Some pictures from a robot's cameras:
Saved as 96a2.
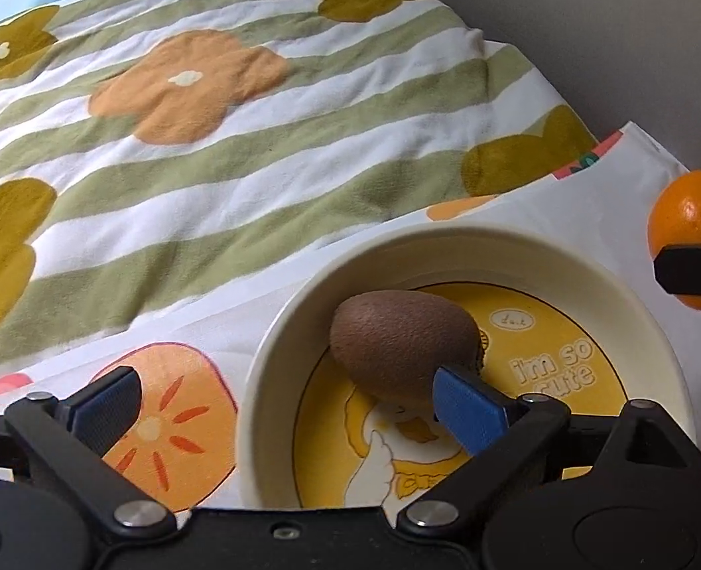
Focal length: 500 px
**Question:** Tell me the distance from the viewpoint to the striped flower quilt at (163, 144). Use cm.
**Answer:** 56.4 centimetres

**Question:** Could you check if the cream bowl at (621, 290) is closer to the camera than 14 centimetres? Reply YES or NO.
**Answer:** NO

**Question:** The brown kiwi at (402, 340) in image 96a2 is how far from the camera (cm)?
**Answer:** 19.5 centimetres

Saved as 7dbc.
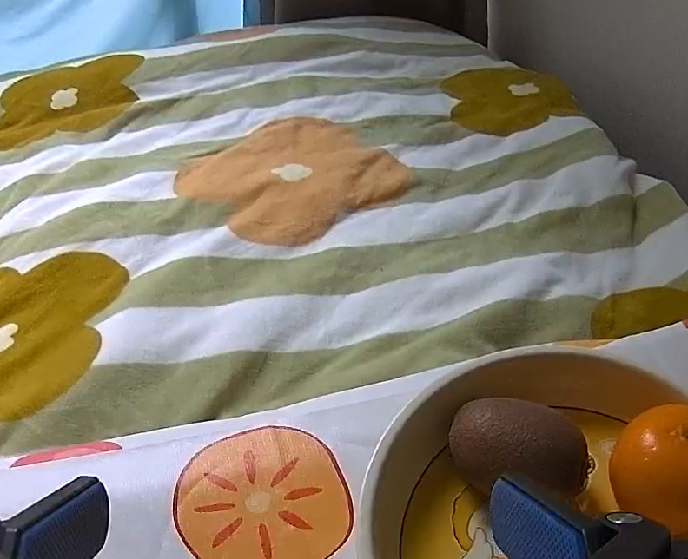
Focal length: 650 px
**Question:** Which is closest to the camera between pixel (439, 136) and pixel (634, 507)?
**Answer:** pixel (634, 507)

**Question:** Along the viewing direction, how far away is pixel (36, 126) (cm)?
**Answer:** 94.0 centimetres

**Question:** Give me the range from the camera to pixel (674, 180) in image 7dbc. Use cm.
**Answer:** 98.6 centimetres

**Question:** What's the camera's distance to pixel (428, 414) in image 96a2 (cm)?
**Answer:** 21.2 centimetres

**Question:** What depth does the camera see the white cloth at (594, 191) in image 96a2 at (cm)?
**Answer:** 29.9 centimetres

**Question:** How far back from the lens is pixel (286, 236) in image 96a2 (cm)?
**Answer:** 49.5 centimetres

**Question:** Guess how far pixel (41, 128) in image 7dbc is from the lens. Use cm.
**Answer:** 93.5 centimetres

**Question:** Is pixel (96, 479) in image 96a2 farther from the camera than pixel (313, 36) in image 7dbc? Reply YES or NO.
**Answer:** NO

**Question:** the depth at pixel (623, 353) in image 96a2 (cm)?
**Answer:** 21.6 centimetres

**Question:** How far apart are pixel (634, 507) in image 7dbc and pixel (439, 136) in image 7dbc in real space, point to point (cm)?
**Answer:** 71.3 centimetres

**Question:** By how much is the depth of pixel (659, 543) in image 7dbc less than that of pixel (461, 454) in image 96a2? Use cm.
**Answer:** 11.6 centimetres

